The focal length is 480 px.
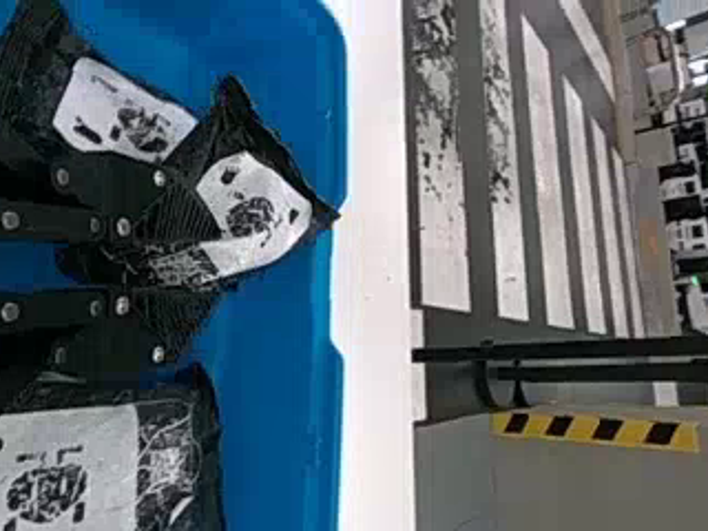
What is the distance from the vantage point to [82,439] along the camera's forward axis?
18.9 centimetres

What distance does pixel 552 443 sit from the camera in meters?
1.986

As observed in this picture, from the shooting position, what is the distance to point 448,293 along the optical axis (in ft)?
6.647

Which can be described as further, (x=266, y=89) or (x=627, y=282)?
(x=627, y=282)

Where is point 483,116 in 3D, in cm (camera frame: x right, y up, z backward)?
(70.8, 81.8, -260.0)

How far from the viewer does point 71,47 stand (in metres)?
0.205

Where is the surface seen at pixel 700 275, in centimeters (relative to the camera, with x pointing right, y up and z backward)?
(455.2, -13.1, -614.2)

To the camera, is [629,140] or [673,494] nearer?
[673,494]

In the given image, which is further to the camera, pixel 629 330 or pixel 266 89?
pixel 629 330

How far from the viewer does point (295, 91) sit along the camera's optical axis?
288 millimetres

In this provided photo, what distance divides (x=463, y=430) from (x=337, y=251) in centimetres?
177.9

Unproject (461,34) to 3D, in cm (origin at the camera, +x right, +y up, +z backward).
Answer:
(57.0, 123.0, -252.0)

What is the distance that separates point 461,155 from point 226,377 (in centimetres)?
220.9

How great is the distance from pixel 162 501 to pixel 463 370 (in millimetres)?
1945

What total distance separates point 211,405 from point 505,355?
4.235ft

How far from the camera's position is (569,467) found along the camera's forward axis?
1.926 meters

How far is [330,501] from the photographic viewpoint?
0.770ft

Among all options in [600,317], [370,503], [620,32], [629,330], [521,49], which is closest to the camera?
[370,503]

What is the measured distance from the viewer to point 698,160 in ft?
20.354

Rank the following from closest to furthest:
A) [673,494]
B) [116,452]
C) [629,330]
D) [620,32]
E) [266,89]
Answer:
[116,452]
[266,89]
[673,494]
[629,330]
[620,32]

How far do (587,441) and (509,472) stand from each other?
36.6cm

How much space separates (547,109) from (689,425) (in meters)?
2.624

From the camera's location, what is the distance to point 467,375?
2.069m
